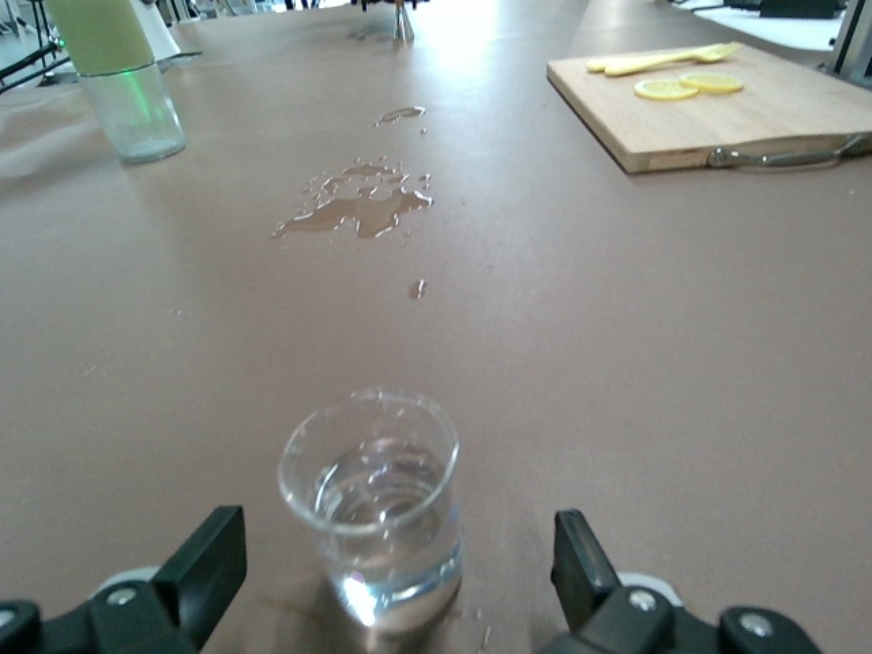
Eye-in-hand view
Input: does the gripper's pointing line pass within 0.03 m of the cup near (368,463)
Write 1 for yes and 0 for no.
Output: 1
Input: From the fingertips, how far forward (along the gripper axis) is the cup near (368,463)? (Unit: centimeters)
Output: 3.6 cm or so.
